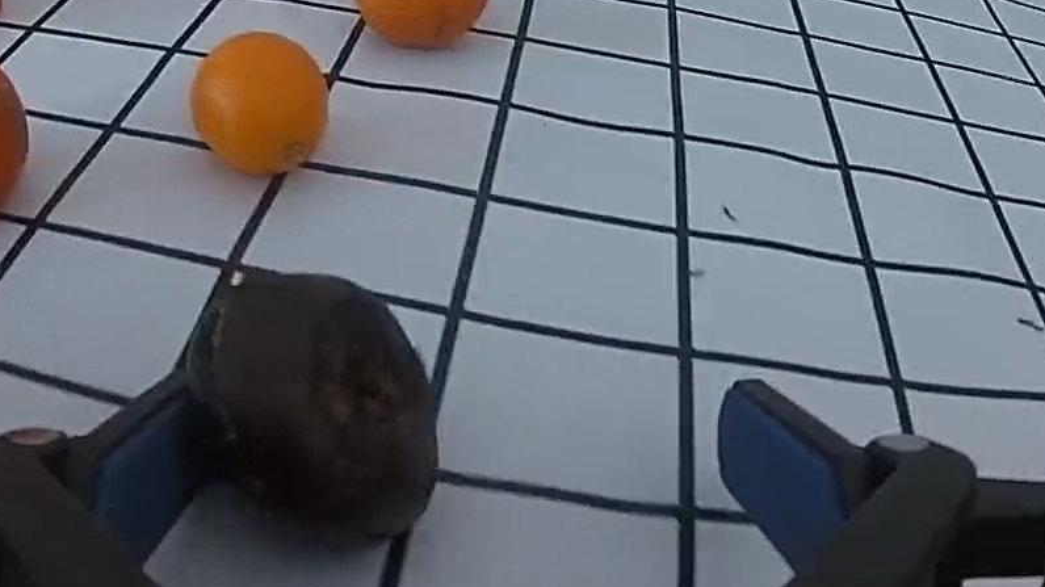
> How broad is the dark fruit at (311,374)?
roughly 2.9 centimeters
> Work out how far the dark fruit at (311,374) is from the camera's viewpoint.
roughly 12.3 centimeters
